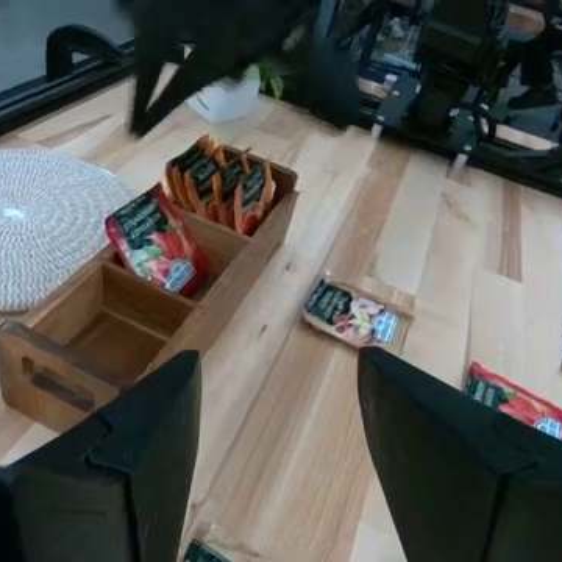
From the current fingertip position, the red tea sachet located at (489,387) is reached by moving 16.3 centimeters to the right, 12.9 centimeters down and 20.6 centimeters forward.
For the fingertips to be even with the wooden tray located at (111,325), the arm must advance 19.5 centimeters.
To line up with the wooden tray, the gripper must shift left.
